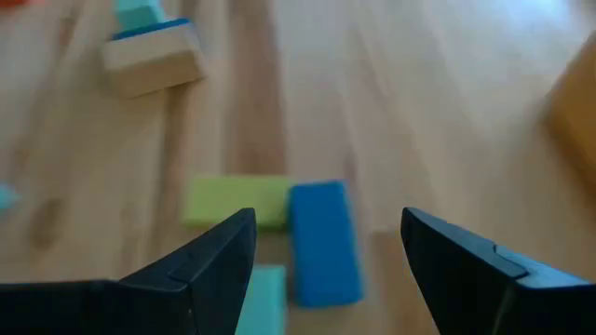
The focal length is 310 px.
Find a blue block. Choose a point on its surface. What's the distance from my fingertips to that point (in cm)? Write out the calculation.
Where the fingertips would meet: pixel (334, 219), depth ≈ 10.9 cm
Blue block: pixel (328, 280), depth ≈ 14.1 cm
Forward = object depth - fingertip depth = 14.1 - 10.9 = 3.2 cm
Right of the fingertips ≈ 0.0 cm
Down from the fingertips ≈ 3.4 cm
Straight-line distance = √(forward² + right² + down²) = √(3.2² + 0.0² + 3.4²) = 4.7 cm
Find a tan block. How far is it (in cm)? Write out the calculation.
Location: (152, 60)
Opposite edges: (108, 72), (199, 51)
Size in pixels = √((199 - 108)² + (72 - 51)²) = 93 px
Physical size ≈ 6.2 cm
Depth = focal length · physical size / size in pixels = 310 · 6.2 / 93 = 20.7 cm
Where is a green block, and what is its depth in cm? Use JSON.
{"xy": [222, 194], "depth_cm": 17.7}
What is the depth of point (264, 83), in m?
0.234
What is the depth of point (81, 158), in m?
0.205
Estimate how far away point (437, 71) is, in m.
0.238
